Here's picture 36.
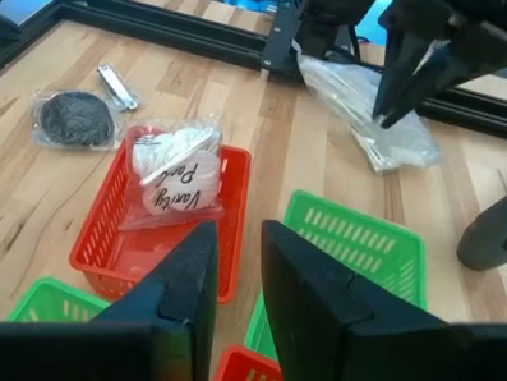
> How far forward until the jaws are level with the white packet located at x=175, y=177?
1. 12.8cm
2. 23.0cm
2.
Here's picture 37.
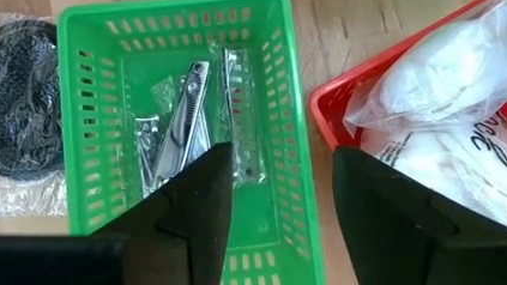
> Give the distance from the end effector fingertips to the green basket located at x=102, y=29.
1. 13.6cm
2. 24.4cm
1.
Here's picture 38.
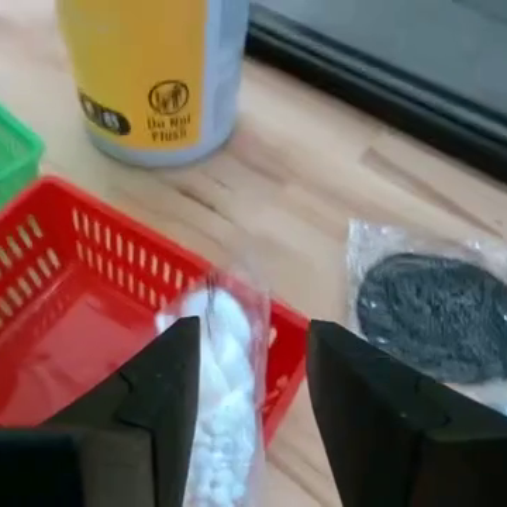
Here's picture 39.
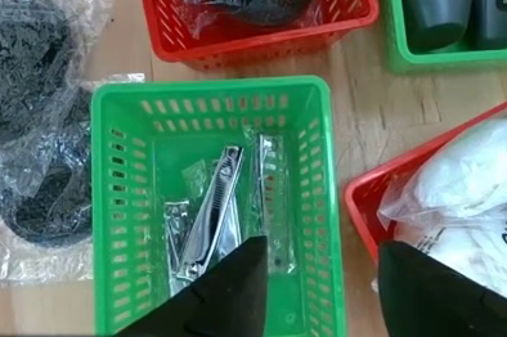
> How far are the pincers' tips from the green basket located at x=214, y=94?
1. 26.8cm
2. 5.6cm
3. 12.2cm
3.
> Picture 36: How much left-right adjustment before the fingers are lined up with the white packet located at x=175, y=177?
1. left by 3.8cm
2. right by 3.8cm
1.
